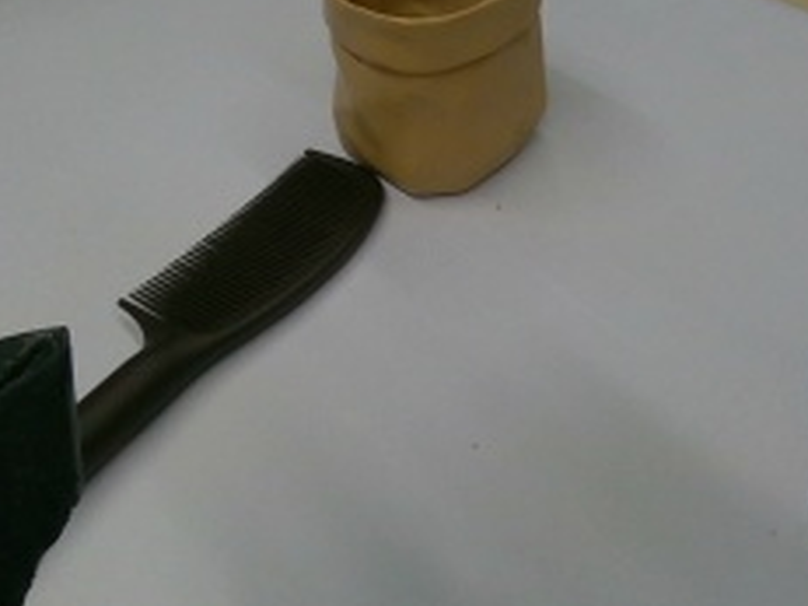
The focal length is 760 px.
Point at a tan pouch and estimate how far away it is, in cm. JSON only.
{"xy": [435, 33], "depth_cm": 24.2}
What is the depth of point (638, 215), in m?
0.283
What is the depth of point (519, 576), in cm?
20.3
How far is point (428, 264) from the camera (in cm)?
27.6
